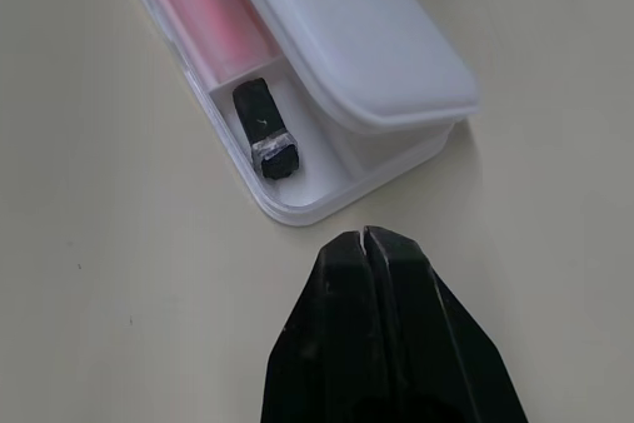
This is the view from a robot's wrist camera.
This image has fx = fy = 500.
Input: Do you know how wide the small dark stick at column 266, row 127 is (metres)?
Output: 0.015 metres
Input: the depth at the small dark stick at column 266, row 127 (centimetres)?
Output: 18.5 centimetres
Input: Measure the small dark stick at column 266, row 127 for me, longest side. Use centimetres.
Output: 4.0 centimetres
